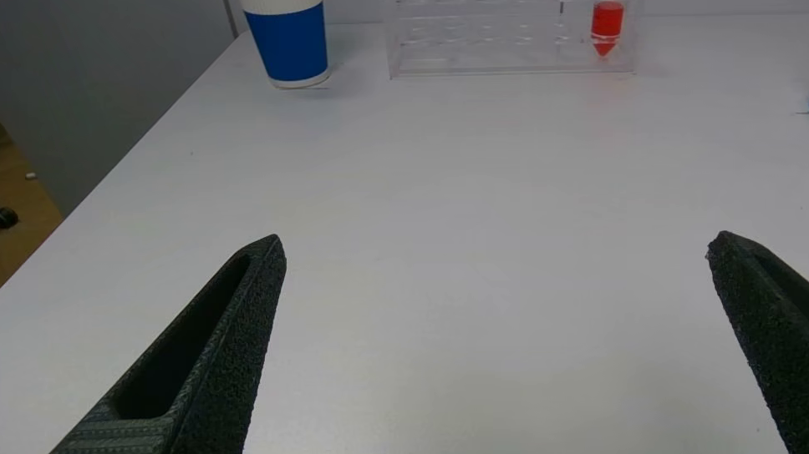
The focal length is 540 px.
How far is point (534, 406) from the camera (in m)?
0.249
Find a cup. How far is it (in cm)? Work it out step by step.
Pixel: (282, 5)
Edges: (251, 30), (323, 25)
Apparent size = sqrt((323 - 251)**2 + (30 - 25)**2) = 72 px
True size ~ 6.7 cm
Depth = focal length * true size / apparent size = 540 * 6.7 / 72 = 50.2 cm
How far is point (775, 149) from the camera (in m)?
0.411
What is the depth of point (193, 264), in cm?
33.2
